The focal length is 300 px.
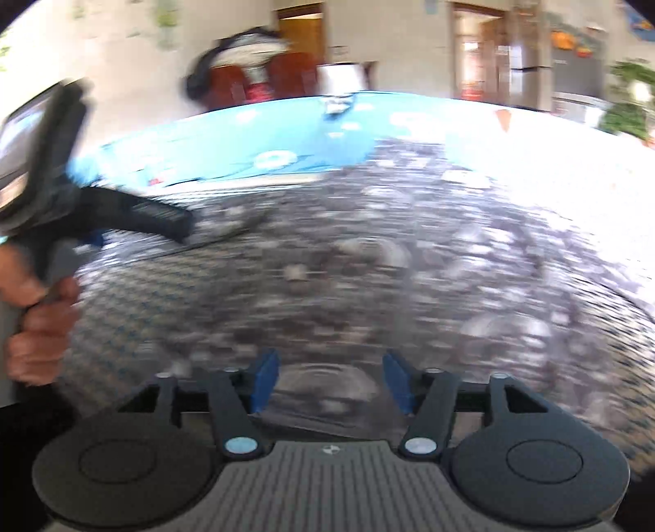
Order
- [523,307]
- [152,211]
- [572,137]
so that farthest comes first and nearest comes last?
[572,137], [523,307], [152,211]

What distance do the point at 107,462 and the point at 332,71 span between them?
2.16m

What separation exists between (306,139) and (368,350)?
0.49 m

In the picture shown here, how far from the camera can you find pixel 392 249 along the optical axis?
1.025 feet

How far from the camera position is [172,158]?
2.111 feet

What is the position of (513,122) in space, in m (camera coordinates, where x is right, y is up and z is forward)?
(0.353, 0.311, 0.446)

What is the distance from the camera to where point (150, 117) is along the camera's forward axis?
1.26 meters

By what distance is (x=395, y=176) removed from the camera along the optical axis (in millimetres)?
483

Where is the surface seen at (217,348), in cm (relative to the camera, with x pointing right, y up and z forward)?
(-8.8, -5.0, 22.4)

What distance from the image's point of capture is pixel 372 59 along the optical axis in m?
3.23

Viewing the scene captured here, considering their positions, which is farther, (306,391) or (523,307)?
(523,307)

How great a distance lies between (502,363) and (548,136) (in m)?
0.53

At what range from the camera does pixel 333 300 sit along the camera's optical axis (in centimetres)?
25.0

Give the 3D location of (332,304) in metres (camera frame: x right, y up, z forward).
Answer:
(0.002, -0.016, 0.246)

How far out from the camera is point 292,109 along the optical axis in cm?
54.6

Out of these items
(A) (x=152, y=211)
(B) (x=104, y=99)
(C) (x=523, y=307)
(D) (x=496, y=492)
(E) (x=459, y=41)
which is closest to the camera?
(D) (x=496, y=492)

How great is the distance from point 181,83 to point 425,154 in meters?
1.76

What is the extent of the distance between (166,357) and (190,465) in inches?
7.95

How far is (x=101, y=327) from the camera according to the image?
0.884ft

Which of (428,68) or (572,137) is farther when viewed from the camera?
(428,68)

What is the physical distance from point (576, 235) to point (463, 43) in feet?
15.62

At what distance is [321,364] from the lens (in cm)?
20.4

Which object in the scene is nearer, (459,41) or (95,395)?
(95,395)
